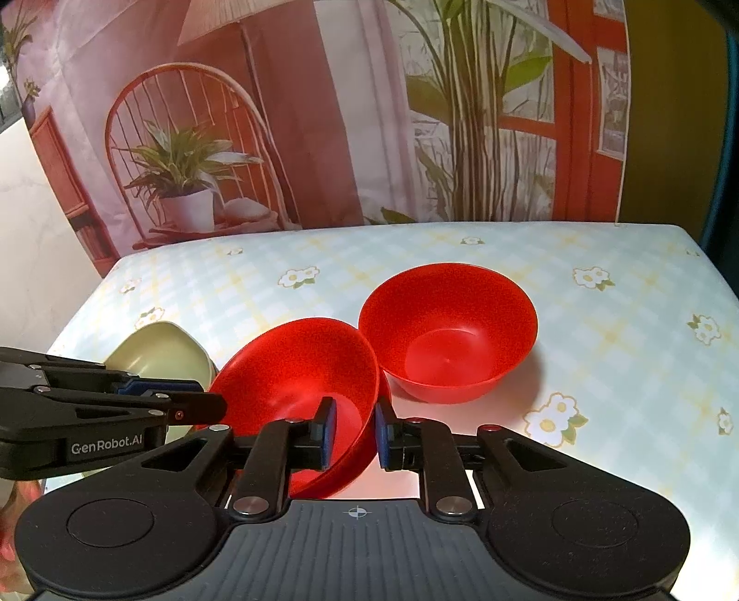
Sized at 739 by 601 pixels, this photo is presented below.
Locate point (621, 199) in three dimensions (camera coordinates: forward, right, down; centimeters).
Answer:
(35.0, 37.3, -17.2)

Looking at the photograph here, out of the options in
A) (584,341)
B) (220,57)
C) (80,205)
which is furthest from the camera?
(80,205)

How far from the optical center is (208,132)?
1.521 feet

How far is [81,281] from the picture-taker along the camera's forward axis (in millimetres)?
894

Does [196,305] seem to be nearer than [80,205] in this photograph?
Yes

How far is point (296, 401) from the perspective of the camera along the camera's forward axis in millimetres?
197

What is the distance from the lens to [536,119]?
0.331 m

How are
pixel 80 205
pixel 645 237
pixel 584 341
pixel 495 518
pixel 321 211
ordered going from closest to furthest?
pixel 495 518 → pixel 584 341 → pixel 645 237 → pixel 321 211 → pixel 80 205

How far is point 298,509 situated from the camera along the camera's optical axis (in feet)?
0.185

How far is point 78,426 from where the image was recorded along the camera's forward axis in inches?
3.27

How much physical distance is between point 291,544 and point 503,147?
1.524 feet

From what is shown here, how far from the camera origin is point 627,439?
0.168 m

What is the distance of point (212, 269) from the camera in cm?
43.4

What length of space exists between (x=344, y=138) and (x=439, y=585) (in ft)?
1.628

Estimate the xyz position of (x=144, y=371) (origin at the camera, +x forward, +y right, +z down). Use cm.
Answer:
(28.1, -19.6, 4.5)

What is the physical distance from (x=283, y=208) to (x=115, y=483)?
0.549 meters

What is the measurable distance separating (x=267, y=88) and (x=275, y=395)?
0.427 m

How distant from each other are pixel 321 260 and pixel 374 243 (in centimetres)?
6.5

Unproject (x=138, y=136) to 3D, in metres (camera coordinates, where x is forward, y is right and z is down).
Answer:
(0.485, -0.401, -0.349)

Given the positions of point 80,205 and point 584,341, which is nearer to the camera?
point 584,341

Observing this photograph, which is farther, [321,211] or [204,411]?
[321,211]

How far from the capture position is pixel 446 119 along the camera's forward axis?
376mm

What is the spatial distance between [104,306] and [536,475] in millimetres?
585
